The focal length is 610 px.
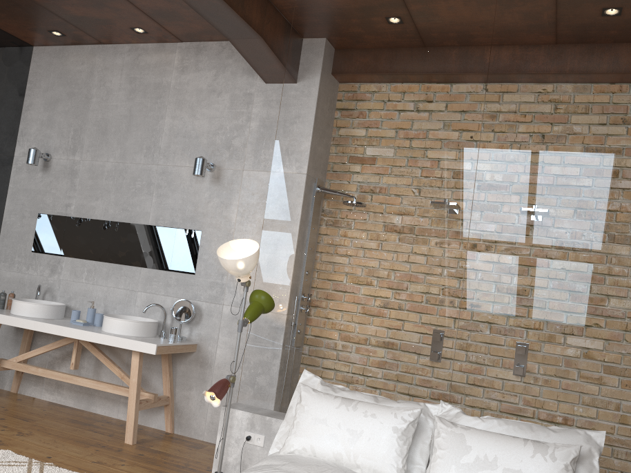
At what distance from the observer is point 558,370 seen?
3464 millimetres

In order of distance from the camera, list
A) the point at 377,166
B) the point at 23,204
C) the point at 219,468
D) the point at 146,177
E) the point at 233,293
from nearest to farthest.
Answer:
the point at 219,468 < the point at 377,166 < the point at 233,293 < the point at 146,177 < the point at 23,204

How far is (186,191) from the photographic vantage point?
17.4 ft

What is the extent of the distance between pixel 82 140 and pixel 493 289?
13.5 ft

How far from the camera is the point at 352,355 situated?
391 cm

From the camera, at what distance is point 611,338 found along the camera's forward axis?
3.39 meters

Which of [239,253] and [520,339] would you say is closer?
[520,339]

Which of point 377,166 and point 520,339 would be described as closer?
point 520,339

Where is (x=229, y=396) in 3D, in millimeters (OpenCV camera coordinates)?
(-534, 990, 3792)

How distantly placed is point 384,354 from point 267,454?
962 mm

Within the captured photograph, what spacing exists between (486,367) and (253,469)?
1.48 meters

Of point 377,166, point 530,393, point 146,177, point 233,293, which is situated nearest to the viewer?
point 530,393

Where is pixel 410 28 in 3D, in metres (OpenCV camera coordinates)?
(0.63, -1.38, 4.06)

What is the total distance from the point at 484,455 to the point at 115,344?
2900 millimetres

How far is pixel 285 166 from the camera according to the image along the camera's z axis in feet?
14.0

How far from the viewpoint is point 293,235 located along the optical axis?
4.18 metres

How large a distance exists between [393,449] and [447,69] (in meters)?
2.35

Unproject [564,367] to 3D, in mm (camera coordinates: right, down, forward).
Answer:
(1410, 739, 3454)

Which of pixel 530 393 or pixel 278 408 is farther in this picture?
pixel 278 408

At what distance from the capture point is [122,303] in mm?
5392

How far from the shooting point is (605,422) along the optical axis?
11.0 feet

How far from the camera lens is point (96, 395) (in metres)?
5.36

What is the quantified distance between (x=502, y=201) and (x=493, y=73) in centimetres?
82
